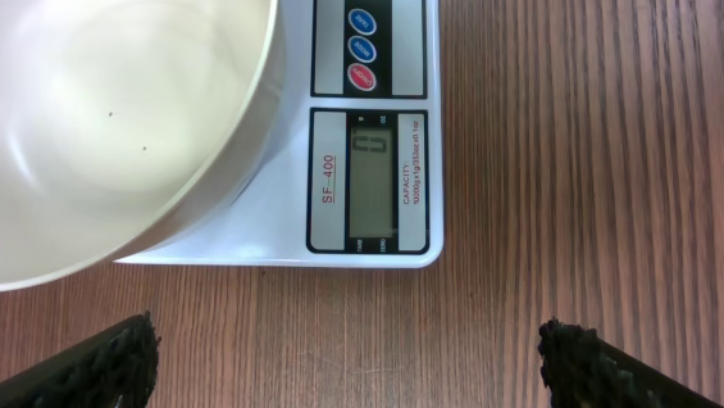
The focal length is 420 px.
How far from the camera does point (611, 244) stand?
20.0cm

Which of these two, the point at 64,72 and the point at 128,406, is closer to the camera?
the point at 128,406

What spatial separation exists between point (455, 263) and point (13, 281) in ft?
0.552

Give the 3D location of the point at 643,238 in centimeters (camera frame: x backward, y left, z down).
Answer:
(-19.9, -13.5, 1.6)

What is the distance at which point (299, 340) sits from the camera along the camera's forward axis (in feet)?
0.672

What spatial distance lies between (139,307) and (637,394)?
21.7cm

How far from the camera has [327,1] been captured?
203 millimetres

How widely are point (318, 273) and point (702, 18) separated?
0.774 ft

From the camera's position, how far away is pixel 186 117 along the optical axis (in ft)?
0.647

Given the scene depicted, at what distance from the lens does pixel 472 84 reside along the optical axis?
8.43 inches

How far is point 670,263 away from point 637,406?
0.162 metres

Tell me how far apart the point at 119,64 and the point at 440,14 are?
0.543ft

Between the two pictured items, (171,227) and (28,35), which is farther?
(28,35)

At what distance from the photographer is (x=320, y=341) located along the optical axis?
20.4 cm

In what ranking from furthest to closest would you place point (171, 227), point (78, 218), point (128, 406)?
point (78, 218) → point (171, 227) → point (128, 406)

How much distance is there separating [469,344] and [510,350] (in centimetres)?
1.9

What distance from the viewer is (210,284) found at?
0.694ft

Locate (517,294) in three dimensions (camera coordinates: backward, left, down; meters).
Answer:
(-0.200, -0.074, 0.043)

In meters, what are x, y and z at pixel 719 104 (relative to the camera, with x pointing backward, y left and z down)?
(-0.204, -0.178, -0.049)

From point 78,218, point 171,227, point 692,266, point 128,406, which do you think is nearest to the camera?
point 128,406

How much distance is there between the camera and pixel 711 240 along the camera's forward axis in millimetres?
197

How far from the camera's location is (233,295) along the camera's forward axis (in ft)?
0.689

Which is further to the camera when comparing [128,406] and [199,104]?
[199,104]
